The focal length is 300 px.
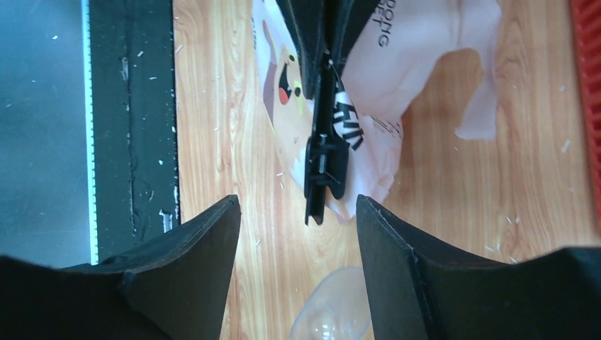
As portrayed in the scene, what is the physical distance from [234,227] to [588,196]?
0.33 m

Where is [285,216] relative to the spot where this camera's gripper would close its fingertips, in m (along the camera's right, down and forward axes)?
(-0.008, 0.036, 0.195)

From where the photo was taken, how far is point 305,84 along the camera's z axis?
0.567 feet

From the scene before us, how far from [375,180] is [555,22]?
0.877 ft

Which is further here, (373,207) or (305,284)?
(305,284)

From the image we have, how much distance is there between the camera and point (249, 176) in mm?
353

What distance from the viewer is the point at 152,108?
0.38 metres

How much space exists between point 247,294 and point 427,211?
22.1cm

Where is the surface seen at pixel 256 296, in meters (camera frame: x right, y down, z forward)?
(-0.048, 0.148, 0.351)

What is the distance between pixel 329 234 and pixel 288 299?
0.09 metres

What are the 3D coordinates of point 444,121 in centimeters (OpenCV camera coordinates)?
(15.1, -4.8, 30.9)

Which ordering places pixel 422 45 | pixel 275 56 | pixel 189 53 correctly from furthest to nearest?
pixel 189 53, pixel 275 56, pixel 422 45

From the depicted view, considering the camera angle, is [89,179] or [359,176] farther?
[89,179]

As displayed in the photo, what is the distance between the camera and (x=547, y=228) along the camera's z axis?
29.0cm

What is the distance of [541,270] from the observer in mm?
39

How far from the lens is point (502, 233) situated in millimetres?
298

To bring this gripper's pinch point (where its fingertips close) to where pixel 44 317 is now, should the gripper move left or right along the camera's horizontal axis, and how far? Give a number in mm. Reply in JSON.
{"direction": "left", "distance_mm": 28}

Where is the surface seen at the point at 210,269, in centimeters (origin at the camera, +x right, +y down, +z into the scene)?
(-2.9, 3.4, 10.2)

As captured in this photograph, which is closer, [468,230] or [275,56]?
[275,56]

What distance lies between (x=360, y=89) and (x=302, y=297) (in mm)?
241

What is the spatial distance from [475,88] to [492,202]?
0.381 ft

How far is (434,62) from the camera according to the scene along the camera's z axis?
216 millimetres

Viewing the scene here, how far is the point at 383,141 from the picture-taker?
0.21 metres

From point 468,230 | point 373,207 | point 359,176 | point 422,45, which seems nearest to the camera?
point 373,207

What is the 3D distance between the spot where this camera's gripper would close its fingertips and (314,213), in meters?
0.05

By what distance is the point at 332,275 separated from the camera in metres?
0.33

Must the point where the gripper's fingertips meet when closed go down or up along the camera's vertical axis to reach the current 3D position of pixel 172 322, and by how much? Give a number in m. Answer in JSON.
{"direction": "down", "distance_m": 0.019}
